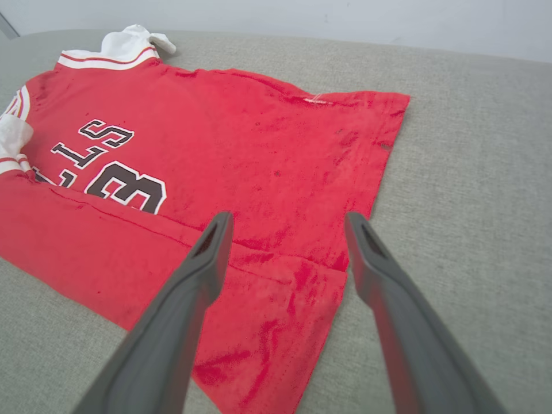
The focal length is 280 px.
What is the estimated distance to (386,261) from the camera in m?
0.080

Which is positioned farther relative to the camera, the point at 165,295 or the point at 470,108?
the point at 470,108

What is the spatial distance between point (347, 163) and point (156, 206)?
5.87 inches

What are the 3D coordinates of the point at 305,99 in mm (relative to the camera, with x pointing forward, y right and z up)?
(251, 27, 97)

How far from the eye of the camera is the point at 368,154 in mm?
212

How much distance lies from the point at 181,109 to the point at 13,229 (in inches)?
6.88

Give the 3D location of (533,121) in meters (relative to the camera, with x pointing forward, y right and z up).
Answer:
(0.216, 0.212, 0.071)

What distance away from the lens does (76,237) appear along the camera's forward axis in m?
0.212

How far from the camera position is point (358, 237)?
8.9 cm

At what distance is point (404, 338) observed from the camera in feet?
0.203

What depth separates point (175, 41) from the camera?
0.390 m

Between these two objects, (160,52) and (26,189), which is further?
(160,52)

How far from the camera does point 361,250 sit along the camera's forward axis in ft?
0.276

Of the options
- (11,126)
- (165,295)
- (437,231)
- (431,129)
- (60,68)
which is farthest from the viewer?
(60,68)

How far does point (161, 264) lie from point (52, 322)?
3.50 inches

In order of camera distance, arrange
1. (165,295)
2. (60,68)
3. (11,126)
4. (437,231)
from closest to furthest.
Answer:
1. (165,295)
2. (437,231)
3. (11,126)
4. (60,68)

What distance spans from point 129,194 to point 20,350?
5.07 inches

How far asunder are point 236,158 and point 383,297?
7.16 inches

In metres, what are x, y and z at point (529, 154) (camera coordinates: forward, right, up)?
(0.199, 0.191, 0.040)

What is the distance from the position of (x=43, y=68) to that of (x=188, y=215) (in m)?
0.395

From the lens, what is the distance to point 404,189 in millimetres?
196

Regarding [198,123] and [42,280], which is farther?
[198,123]

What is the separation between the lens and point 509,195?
184 mm
